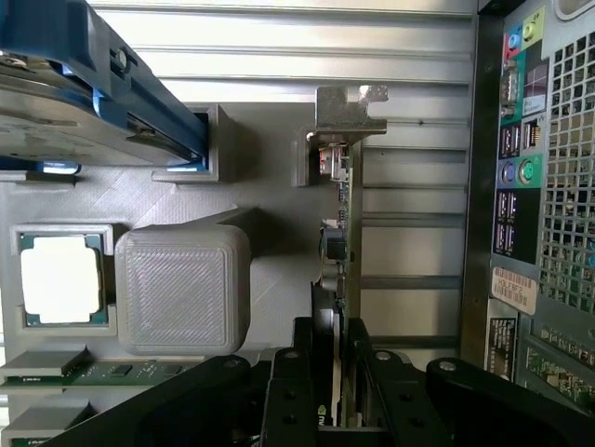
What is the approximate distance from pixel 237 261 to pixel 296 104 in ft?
0.511

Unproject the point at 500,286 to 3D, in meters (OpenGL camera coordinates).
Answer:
(0.114, -0.033, -0.203)

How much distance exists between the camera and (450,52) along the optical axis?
0.719 feet

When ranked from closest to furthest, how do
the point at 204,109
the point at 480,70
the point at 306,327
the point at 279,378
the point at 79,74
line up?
the point at 79,74
the point at 279,378
the point at 306,327
the point at 204,109
the point at 480,70

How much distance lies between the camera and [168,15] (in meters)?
0.216

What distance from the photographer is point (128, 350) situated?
0.080m

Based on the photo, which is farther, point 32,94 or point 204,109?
point 204,109

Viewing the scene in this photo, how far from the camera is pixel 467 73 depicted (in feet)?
0.721

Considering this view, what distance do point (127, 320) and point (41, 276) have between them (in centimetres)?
16.2

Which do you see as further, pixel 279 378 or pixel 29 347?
pixel 29 347

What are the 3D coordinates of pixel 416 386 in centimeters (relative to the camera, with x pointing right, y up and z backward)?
(3.0, -3.9, -9.0)

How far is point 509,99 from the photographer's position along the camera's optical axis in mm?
192

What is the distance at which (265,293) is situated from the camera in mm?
222

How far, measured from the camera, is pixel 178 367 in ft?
0.702

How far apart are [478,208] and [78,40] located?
20.4 cm

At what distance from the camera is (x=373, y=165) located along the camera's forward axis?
0.738ft

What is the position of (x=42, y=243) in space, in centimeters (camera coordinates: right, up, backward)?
(-14.1, -0.9, -20.1)

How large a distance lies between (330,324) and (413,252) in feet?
0.356

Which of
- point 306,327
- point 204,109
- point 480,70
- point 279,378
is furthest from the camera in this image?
point 480,70

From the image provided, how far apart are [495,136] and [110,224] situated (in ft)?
0.732

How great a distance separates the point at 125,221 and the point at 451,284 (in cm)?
20.4

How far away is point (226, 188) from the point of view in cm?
21.5

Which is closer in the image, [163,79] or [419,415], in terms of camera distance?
[419,415]
